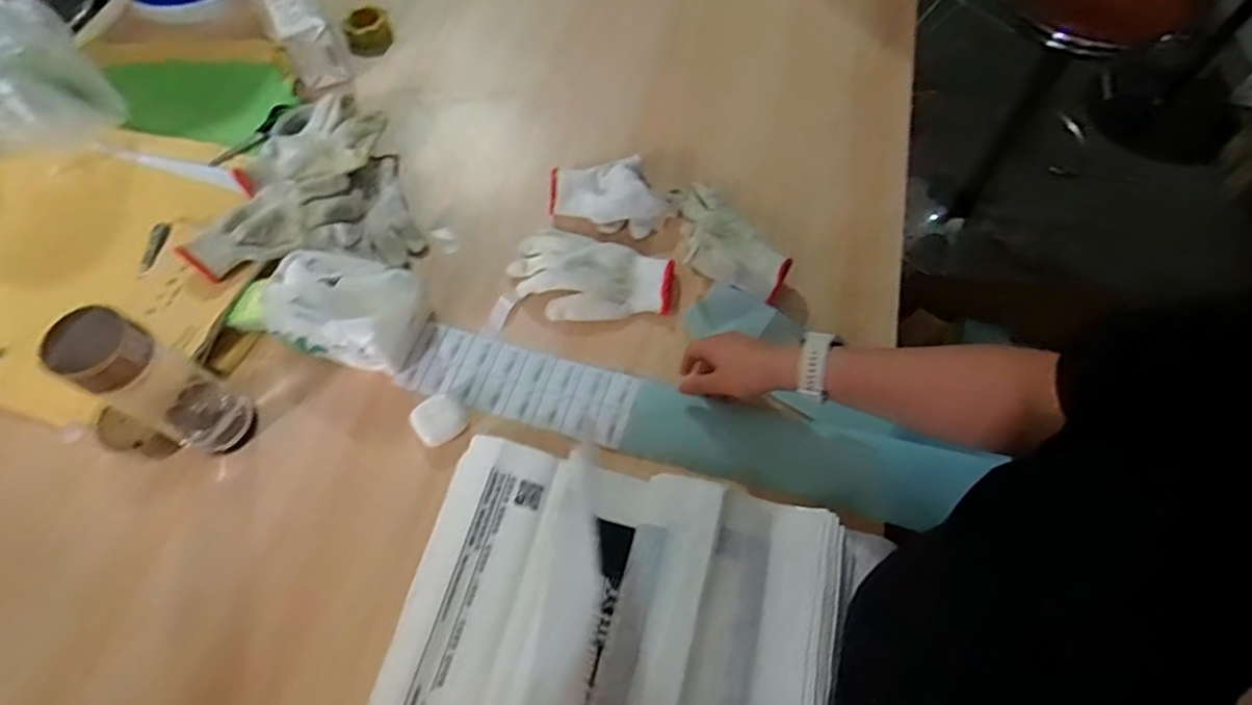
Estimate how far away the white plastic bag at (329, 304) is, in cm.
67.9
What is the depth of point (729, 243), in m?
0.706
